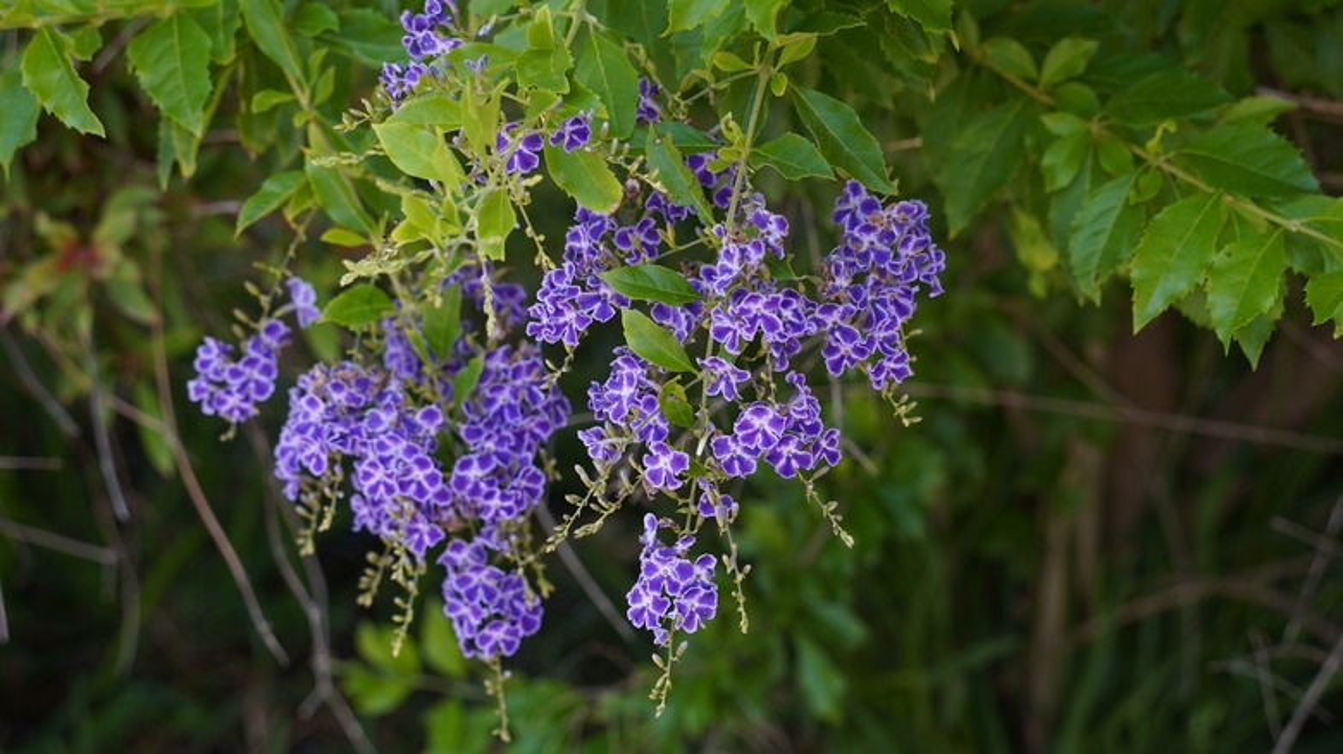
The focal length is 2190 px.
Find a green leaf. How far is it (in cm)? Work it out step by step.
Pixel: (1249, 162)
Opposite edges: (1182, 147), (1314, 178)
Size in pixels = √((1314 - 1182)² + (178 - 147)²) = 136 px
True size ≈ 4.8 cm
Distance from the camera = focal length · true size / size in pixels = 2190 · 4.8 / 136 = 77.3 cm
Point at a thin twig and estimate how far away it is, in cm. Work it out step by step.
Pixel: (195, 484)
Opposite edges: (154, 260), (281, 663)
Size in pixels = √((281 - 154)² + (663 - 260)²) = 423 px
True size ≈ 19.3 cm
Distance from the camera = focal length · true size / size in pixels = 2190 · 19.3 / 423 = 99.9 cm
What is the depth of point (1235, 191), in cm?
75.8
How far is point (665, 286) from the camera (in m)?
0.688
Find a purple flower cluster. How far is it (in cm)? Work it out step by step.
Pixel: (670, 586)
Opposite edges: (656, 517), (670, 639)
Size in pixels = √((670 - 656)² + (639 - 517)²) = 123 px
True size ≈ 3.9 cm
Distance from the camera = focal length · true size / size in pixels = 2190 · 3.9 / 123 = 69.4 cm
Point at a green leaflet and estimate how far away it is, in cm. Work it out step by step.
Pixel: (1175, 253)
Opposite edges: (1133, 329), (1211, 193)
Size in pixels = √((1211 - 1133)² + (329 - 193)²) = 157 px
True size ≈ 5.2 cm
Distance from the camera = focal length · true size / size in pixels = 2190 · 5.2 / 157 = 72.5 cm
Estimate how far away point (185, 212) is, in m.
1.084
